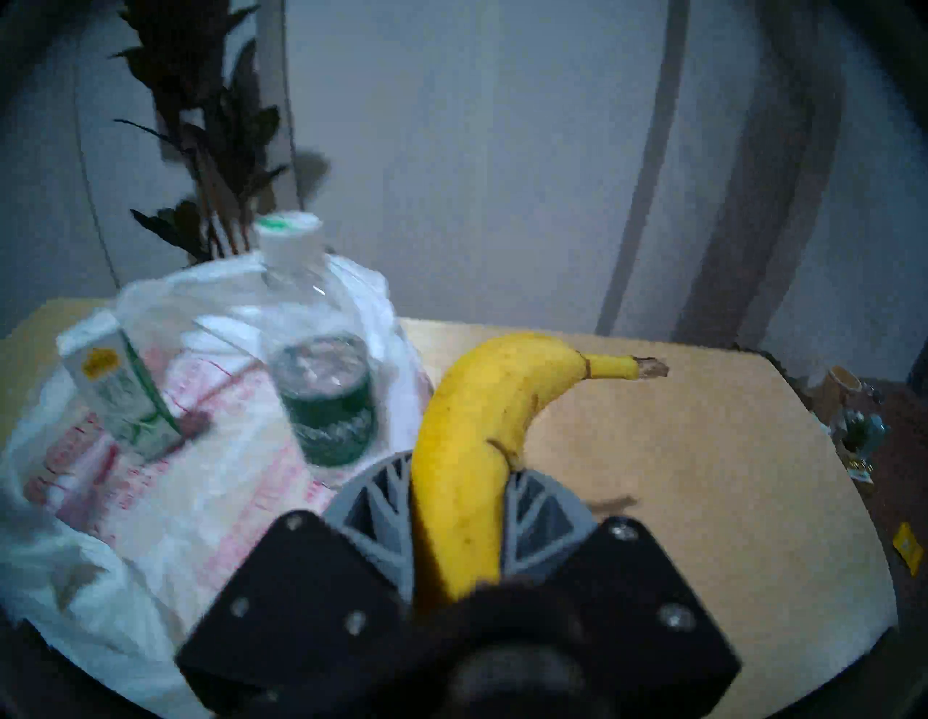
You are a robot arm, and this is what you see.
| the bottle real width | 5.5 cm |
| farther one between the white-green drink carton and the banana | the white-green drink carton |
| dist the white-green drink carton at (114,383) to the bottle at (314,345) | 18.0 cm |
